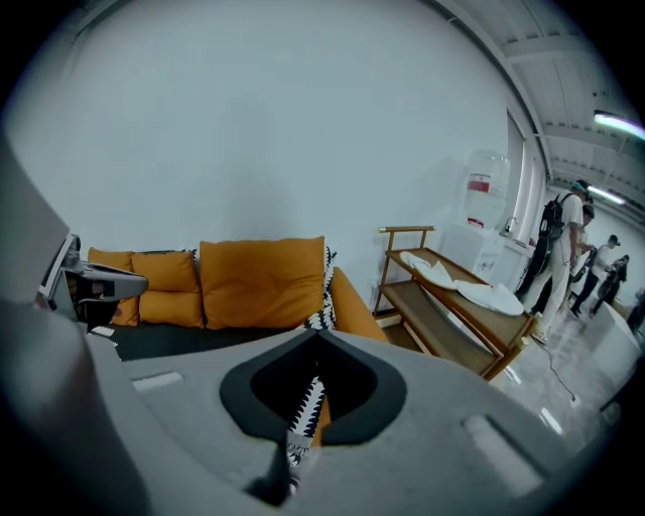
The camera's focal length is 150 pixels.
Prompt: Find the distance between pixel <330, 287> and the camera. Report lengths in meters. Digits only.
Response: 0.690

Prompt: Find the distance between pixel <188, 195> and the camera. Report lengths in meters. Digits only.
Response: 0.519

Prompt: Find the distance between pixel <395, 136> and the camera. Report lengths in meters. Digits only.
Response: 0.598

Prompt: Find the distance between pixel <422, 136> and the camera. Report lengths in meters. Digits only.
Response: 0.612

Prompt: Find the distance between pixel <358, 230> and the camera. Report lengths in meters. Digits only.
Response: 0.768

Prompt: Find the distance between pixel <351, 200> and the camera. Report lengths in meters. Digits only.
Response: 0.696

